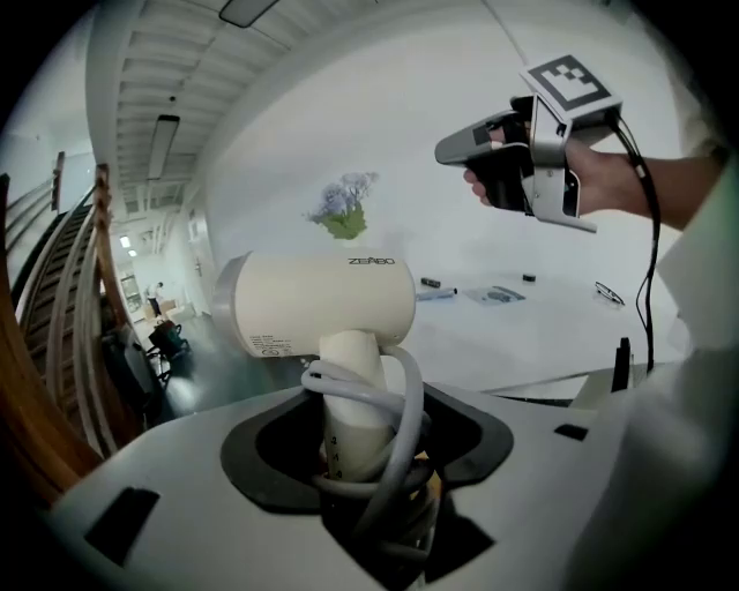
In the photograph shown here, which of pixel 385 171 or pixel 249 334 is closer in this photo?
pixel 249 334

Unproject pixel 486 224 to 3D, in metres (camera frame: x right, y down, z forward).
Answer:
(0.460, -0.279, 0.571)

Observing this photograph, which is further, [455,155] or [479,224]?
[479,224]

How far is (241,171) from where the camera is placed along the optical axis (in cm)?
106.3

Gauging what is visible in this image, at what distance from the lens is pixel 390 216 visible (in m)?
0.732

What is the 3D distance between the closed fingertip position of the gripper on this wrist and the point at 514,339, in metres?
0.307

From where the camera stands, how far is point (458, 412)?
6.3 centimetres

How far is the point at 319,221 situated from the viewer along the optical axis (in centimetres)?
40.4

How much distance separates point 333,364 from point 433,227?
72.2 centimetres

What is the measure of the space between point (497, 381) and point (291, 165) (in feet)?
4.245

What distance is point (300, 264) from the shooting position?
0.101 metres

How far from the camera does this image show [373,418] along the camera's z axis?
0.080 metres

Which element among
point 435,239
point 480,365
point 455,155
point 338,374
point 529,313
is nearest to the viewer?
point 338,374

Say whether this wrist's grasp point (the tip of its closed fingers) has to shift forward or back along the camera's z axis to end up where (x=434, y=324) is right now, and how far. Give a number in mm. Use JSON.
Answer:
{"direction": "forward", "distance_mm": 256}

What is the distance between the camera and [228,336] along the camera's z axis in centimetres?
9.2

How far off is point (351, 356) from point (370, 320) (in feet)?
0.077

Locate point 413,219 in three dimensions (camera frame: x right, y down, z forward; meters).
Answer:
(0.196, -0.326, 0.694)

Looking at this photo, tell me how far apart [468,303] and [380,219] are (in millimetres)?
537

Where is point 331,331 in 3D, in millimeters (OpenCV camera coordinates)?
(-21, 21, 101)

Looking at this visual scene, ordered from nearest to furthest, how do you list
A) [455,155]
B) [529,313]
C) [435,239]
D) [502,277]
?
[455,155] < [529,313] < [502,277] < [435,239]

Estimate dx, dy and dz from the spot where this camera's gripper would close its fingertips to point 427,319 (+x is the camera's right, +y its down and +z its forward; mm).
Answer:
(131, 0, 281)

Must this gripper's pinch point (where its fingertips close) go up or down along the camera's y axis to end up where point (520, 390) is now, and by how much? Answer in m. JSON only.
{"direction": "down", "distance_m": 0.072}

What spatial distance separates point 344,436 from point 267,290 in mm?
93

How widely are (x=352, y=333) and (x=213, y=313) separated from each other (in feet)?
0.293

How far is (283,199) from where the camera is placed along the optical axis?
3.171 feet

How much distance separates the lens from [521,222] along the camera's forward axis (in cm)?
50.5
